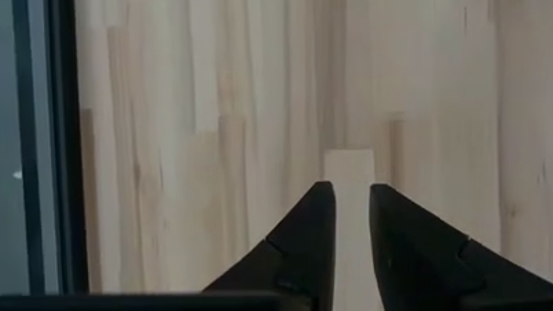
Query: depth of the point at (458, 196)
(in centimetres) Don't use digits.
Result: thirty-three centimetres
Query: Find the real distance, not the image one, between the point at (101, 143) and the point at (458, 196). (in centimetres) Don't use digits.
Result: thirty-three centimetres
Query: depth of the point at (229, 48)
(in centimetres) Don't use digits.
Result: thirty-nine centimetres
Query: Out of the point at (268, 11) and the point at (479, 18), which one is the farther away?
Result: the point at (268, 11)
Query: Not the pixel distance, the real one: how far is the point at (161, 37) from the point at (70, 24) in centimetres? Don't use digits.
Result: ten centimetres
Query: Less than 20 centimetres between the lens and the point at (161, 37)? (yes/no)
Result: no
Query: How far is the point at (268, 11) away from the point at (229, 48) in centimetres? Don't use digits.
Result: five centimetres
